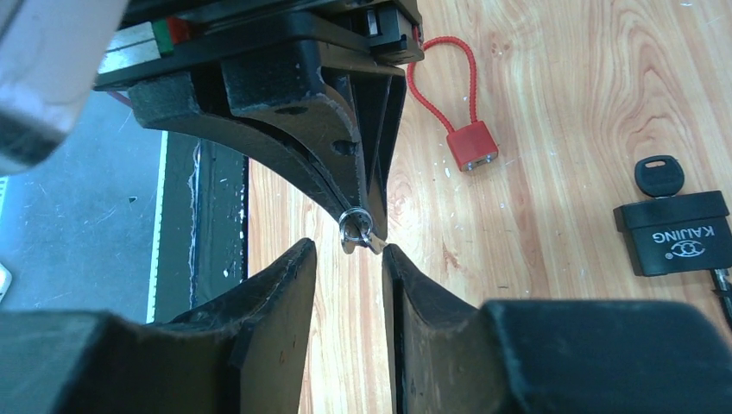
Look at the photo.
- If the gripper were directly over the small key @ [659, 172] but should be over the red padlock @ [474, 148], which way should it shift to correct the error, left or right?
= left
- Scanning the photo from the right edge inward, does the small key @ [659, 172] show up earlier than the red padlock?
= yes
